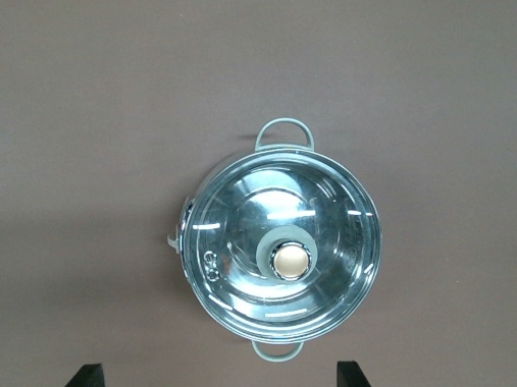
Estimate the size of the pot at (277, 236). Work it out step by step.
True span ~ 24.5 cm
Opposite edges: (204, 309), (355, 179)
Span in pixels = sqrt((355 - 204)**2 + (309 - 179)**2) = 199 px
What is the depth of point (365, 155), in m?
0.594
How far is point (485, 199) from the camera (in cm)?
61.8
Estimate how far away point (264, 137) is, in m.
0.581
